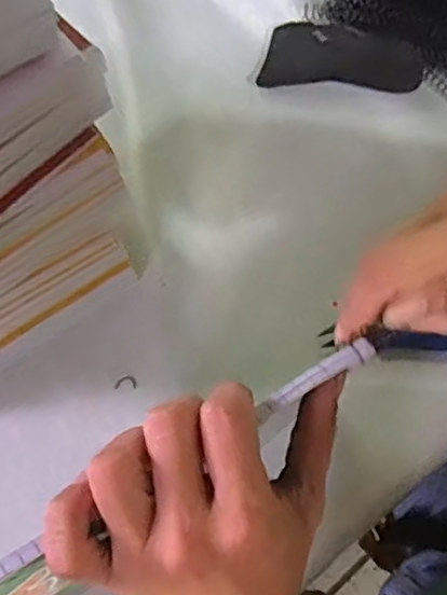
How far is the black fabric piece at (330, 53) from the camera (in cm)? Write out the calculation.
Edges: (263, 61), (424, 67)
Actual size ≈ 12.1 cm
Size in the image = √((424 − 263)² + (67 − 61)²) = 161 px
Focal length ≈ 640 px
Depth = focal length × actual size ÷ size in the image = 640 × 12.1 ÷ 161 = 48.1 cm
